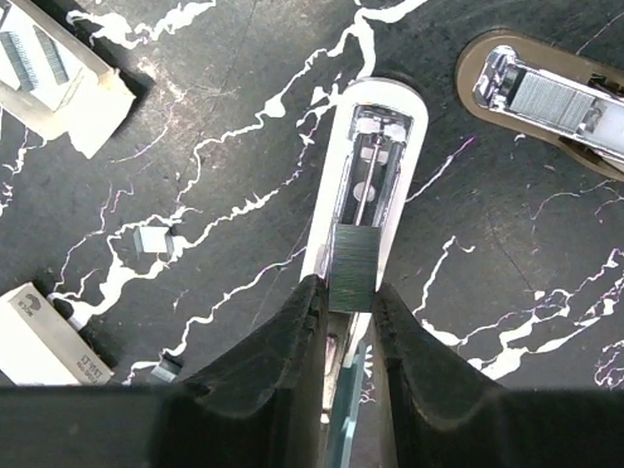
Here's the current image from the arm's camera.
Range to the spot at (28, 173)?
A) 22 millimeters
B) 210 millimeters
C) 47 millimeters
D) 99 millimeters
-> B) 210 millimeters
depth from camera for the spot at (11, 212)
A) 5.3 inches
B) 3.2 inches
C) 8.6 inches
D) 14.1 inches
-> C) 8.6 inches
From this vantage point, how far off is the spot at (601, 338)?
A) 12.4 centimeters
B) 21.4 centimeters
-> B) 21.4 centimeters
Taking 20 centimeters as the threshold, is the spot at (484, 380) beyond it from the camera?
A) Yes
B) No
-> B) No
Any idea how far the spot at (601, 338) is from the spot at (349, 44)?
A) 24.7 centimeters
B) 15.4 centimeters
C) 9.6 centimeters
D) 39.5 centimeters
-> B) 15.4 centimeters
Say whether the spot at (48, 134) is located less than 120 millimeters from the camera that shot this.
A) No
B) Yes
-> A) No
